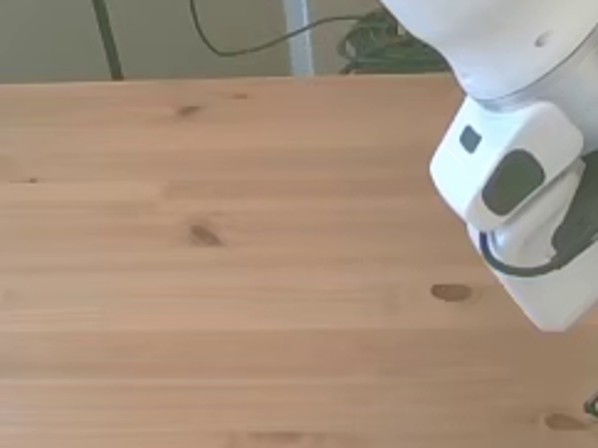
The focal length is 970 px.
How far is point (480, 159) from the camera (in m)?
0.458
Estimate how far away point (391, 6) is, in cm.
43.1
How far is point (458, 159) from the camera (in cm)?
47.8
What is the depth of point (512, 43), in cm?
42.3
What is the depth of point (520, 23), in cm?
41.8
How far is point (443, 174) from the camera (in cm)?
48.5
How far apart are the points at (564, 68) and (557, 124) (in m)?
0.028
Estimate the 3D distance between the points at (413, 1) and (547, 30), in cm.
5.9
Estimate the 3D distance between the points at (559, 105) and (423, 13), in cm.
7.4
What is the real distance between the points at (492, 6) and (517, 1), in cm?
1.1
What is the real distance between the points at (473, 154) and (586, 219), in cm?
6.9
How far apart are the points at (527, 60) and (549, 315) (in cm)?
14.4
